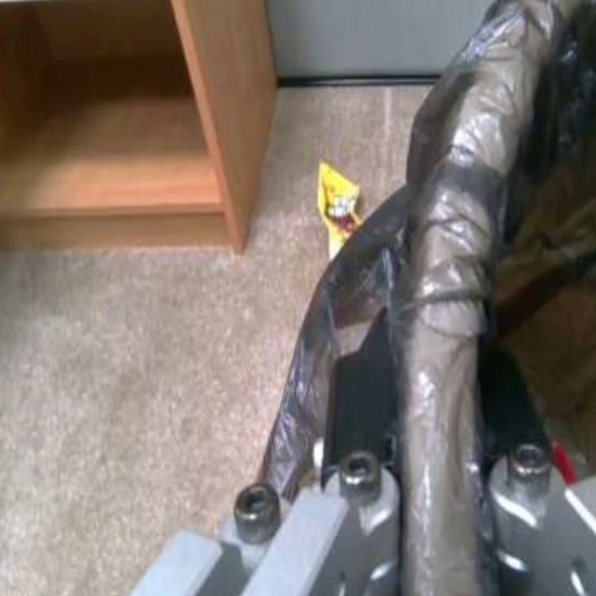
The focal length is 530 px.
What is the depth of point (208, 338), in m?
0.670
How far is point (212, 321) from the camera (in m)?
0.682
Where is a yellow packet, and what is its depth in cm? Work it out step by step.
Pixel: (339, 203)
Opposite edges: (318, 210), (358, 206)
Apparent span = √((358 - 318)² + (210 - 206)²) = 40 px
Physical span ≈ 5.6 cm
Depth = focal length · physical span / apparent span = 530 · 5.6 / 40 = 74.2 cm
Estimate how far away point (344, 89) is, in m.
0.903
